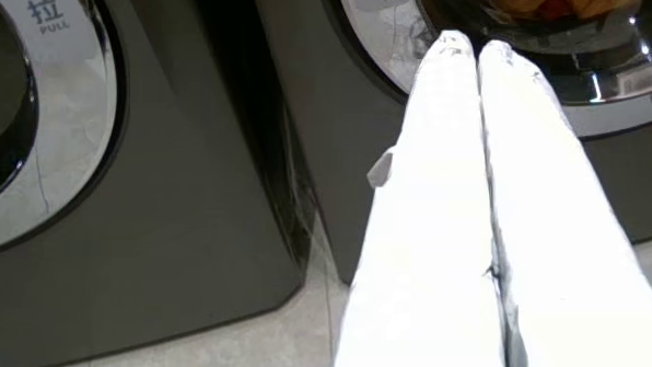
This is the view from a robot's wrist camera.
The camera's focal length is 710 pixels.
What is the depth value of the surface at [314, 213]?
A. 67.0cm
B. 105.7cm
B
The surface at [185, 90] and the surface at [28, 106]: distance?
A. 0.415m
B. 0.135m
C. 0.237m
B
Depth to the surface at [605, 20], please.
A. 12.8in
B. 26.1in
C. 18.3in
B
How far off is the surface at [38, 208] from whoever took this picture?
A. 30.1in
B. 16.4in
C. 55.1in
A
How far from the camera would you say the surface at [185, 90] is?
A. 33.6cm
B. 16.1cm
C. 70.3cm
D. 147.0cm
C
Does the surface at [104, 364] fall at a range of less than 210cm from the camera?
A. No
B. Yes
B
